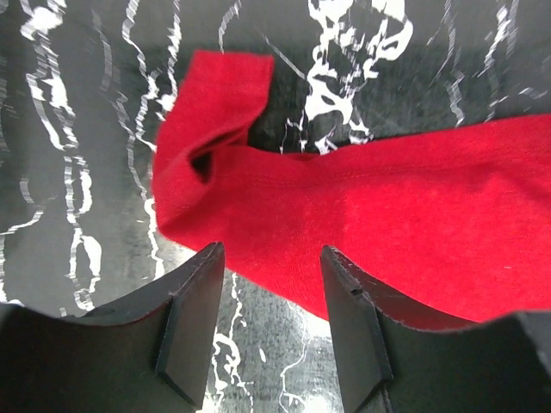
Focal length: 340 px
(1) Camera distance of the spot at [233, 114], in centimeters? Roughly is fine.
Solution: About 18 centimeters.
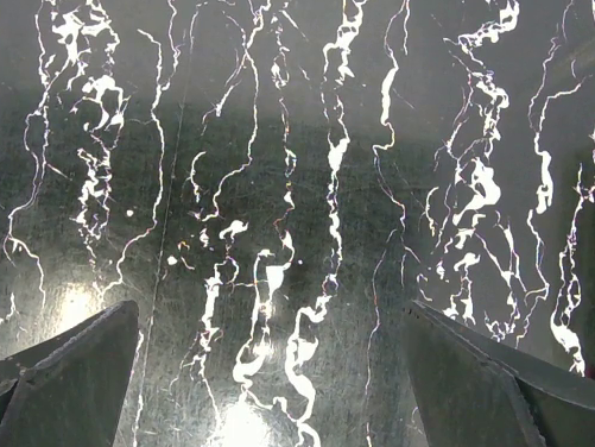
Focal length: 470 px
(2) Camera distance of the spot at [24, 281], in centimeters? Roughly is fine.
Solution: About 34 centimeters.
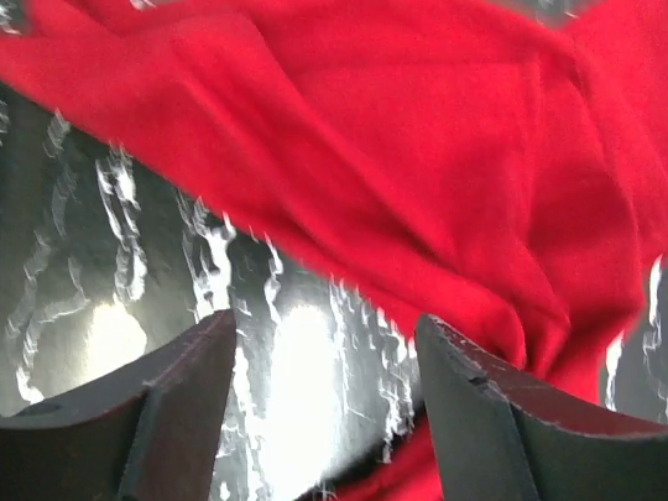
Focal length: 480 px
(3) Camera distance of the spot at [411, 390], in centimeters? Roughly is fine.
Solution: About 35 centimeters.
